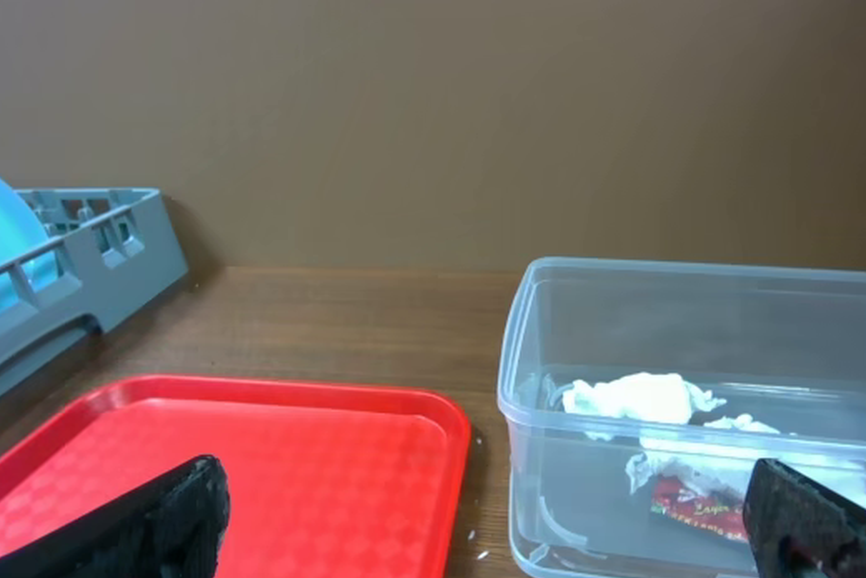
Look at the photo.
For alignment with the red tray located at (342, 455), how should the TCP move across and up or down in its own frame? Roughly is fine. 10 centimetres to the left, 18 centimetres down
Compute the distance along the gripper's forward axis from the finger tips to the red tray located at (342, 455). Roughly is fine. Around 21 centimetres
